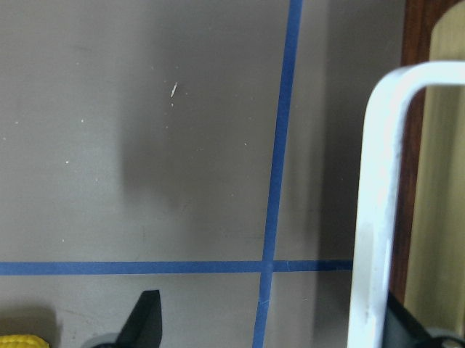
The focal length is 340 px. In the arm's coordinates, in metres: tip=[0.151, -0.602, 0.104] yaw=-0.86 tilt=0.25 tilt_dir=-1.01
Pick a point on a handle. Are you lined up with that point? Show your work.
Handle: pixel (374, 217)
Going straight down, the gripper lands at: (217, 228)
Error right in the image ≈ 0.039 m
Error up in the image ≈ 0.043 m
Image right, in the arm's axes = (cos(yaw), sin(yaw)) = (cos(-0.86), sin(-0.86)) = (0.652, -0.758)
Image up, in the arm's axes = (-sin(yaw), cos(yaw)) = (0.758, 0.652)
Move = error right × image right + error up × image up = 0.039 × (0.652, -0.758) + 0.043 × (0.758, 0.652) = (0.058, -0.002) m
Target = tip + move = (0.151, -0.602) + (0.058, -0.002) = (0.209, -0.604) m
Length of the move = √(0.058² + (-0.002)²) = 0.058 m
Lined up (within 0.02 m)? 0.058 ≥ 0.02, so no
